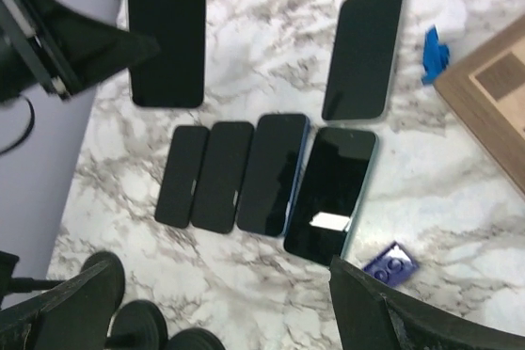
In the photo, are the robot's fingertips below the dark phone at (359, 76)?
Yes.
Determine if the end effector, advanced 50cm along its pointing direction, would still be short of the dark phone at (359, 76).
No.
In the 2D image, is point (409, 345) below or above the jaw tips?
Below.
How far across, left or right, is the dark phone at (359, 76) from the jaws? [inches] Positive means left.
-5.4
